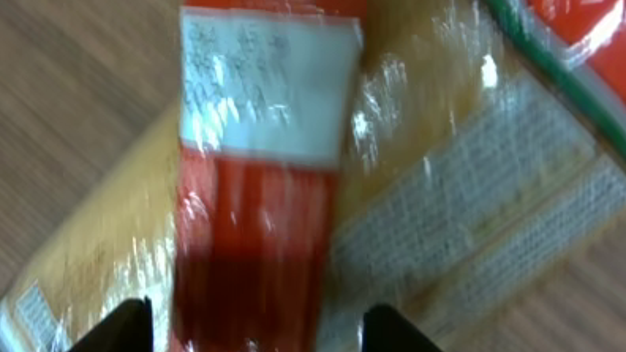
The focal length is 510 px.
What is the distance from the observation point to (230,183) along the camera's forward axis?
92 mm

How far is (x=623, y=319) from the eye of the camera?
0.130 m

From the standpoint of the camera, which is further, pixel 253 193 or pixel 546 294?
pixel 546 294

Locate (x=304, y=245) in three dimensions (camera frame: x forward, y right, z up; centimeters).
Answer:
(9.6, -0.2, -1.3)

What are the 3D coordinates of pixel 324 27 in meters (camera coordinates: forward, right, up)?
(0.087, 0.002, 0.025)

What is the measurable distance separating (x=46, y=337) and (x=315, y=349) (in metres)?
0.068

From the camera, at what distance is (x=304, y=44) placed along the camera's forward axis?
88 mm

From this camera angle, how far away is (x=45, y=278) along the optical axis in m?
0.123

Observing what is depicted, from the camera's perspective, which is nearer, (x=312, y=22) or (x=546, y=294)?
(x=312, y=22)

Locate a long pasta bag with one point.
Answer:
[473, 221]

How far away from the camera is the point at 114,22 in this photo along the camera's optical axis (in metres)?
0.135

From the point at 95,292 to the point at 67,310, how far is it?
0.010 meters

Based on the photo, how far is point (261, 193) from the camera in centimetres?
9.3

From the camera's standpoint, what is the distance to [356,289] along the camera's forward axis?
106 millimetres

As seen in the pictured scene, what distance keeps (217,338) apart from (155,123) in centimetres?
6.5

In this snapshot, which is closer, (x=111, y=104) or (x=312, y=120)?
(x=312, y=120)

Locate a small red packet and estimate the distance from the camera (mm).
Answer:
(255, 221), 94 mm

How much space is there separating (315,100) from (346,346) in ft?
0.171

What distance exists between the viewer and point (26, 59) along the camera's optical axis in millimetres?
141
